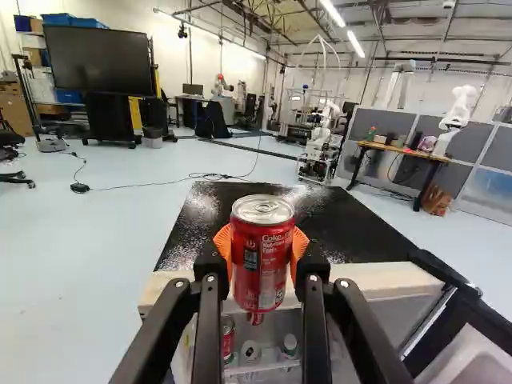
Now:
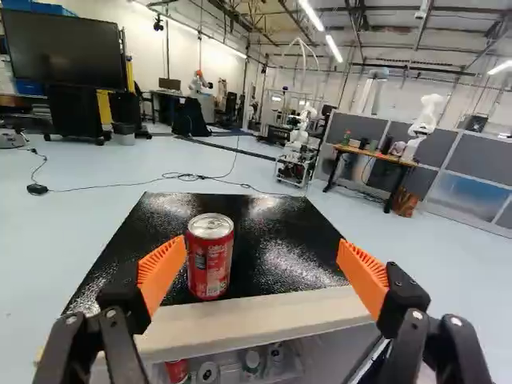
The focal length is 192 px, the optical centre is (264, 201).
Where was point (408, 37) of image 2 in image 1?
[435, 28]
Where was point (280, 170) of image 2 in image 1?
[301, 168]
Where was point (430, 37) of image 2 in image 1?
[460, 26]
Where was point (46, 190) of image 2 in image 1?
[88, 189]
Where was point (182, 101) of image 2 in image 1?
[205, 104]
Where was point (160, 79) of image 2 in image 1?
[184, 85]
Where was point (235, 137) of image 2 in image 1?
[255, 137]
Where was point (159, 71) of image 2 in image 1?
[183, 77]
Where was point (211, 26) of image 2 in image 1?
[231, 31]
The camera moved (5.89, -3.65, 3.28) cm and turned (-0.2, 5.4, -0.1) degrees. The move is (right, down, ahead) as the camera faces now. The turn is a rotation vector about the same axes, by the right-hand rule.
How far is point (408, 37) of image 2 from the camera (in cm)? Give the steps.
In image 1: (435, 28)
Lens distortion: too large to triangulate
Depth by eye ≈ 610.5 cm
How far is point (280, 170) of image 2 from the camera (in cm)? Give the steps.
In image 1: (301, 168)
Lens distortion: small
With the camera's turn undone = (301, 168) rotated by (0.2, -5.4, 0.1) degrees = (283, 168)
Shift in x = 283 − 280 = 3 px, too small to triangulate
Depth by eye ≈ 316.4 cm
